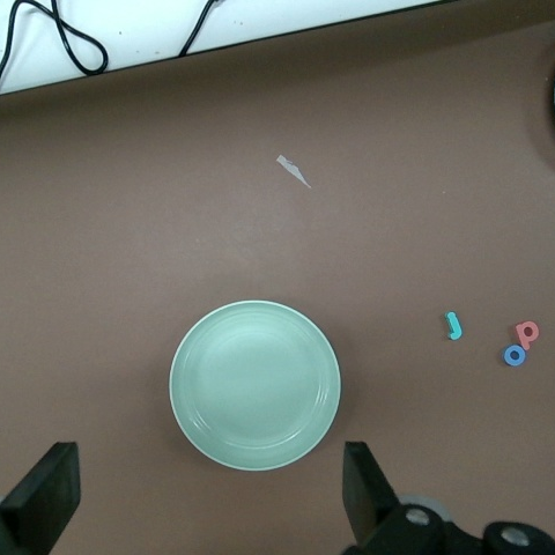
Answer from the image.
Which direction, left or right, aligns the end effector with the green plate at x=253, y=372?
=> Right.
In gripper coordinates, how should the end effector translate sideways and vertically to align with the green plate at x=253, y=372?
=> 25 millimeters to the right and 79 millimeters down.
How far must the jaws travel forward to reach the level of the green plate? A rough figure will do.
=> 370 millimeters.
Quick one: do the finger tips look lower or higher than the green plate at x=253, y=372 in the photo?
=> Lower.
